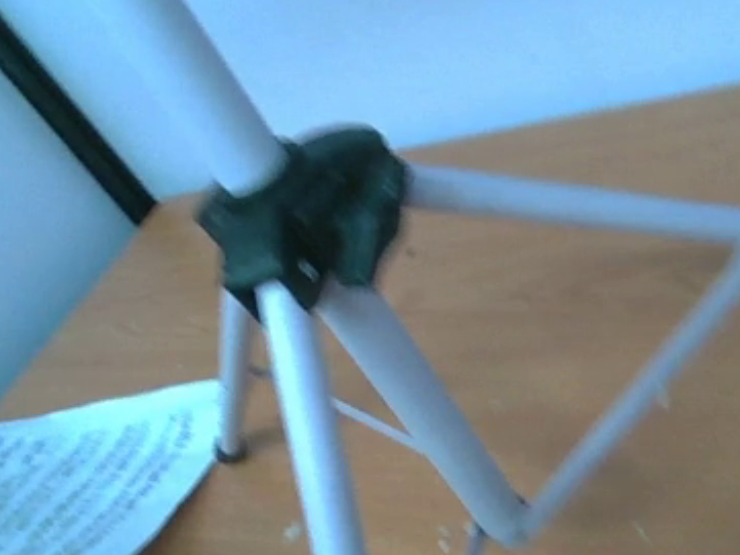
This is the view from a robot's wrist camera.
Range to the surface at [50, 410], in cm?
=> 69.2
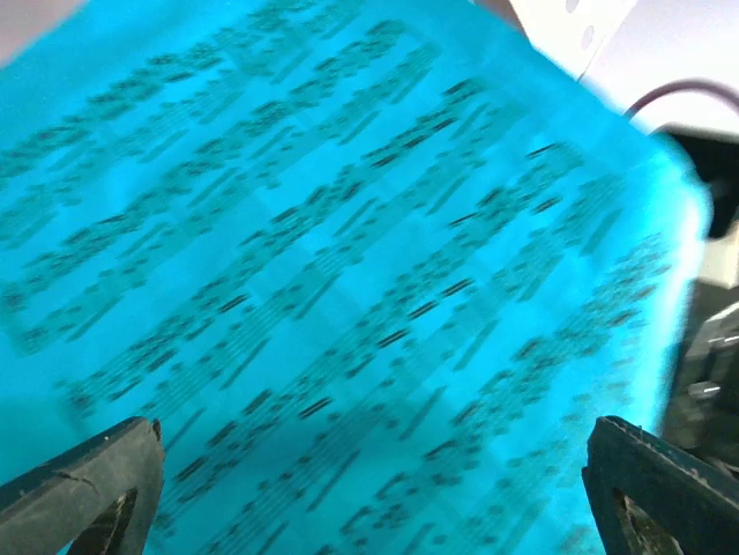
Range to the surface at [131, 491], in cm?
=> 8.3
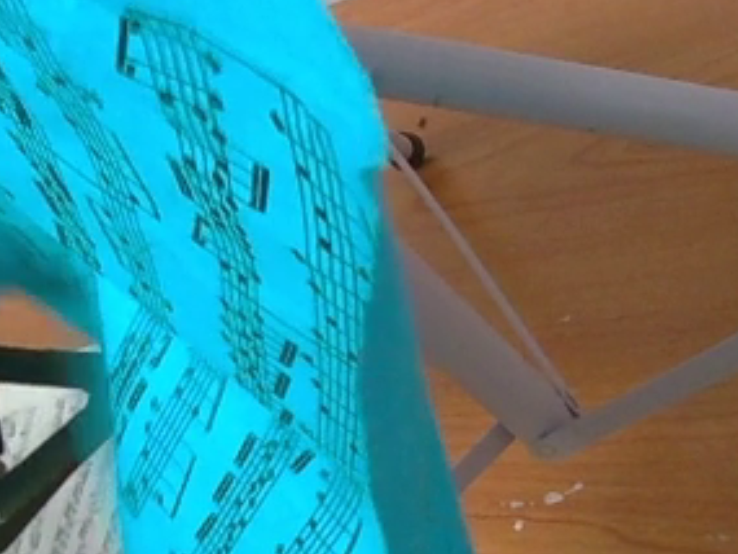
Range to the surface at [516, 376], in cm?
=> 29.0
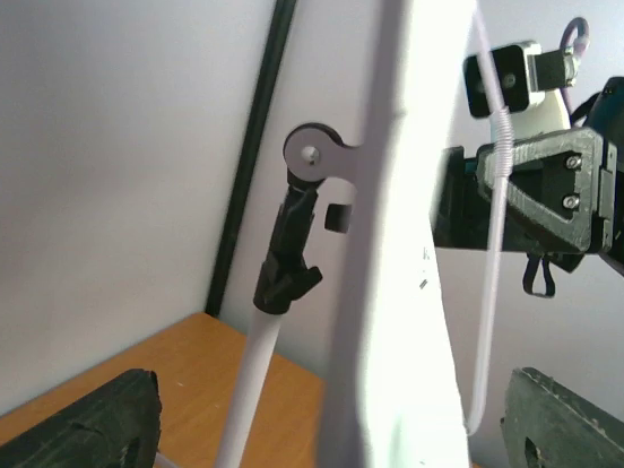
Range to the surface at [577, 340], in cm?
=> 73.0
